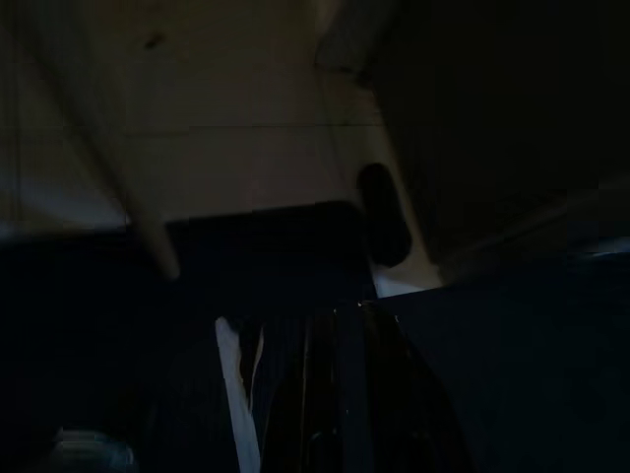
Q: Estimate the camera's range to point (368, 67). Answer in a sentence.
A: Relative to the camera, point (368, 67) sits at a depth of 87.0 cm.
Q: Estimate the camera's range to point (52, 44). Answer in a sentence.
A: Relative to the camera, point (52, 44) sits at a depth of 26.0 cm.
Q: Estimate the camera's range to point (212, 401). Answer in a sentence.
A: Relative to the camera, point (212, 401) sits at a depth of 59.9 cm.
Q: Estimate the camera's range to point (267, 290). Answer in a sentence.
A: Relative to the camera, point (267, 290) sits at a depth of 67.4 cm.
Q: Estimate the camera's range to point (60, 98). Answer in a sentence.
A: Relative to the camera, point (60, 98) sits at a depth of 30.2 cm.
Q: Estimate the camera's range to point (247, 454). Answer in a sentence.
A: Relative to the camera, point (247, 454) sits at a depth of 59.0 cm.
